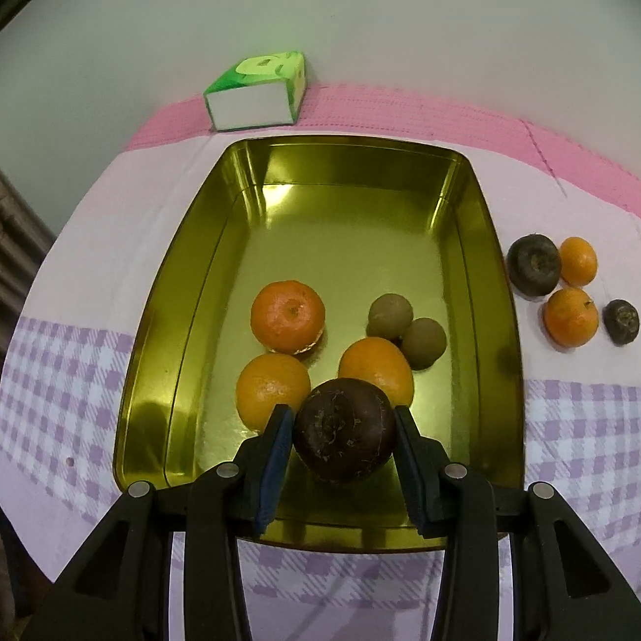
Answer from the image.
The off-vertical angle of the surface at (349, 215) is 89°.
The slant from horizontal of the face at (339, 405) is 23°.
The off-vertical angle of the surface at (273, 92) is 1°.
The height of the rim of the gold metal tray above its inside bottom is 1.7 inches.
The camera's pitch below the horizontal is 64°.
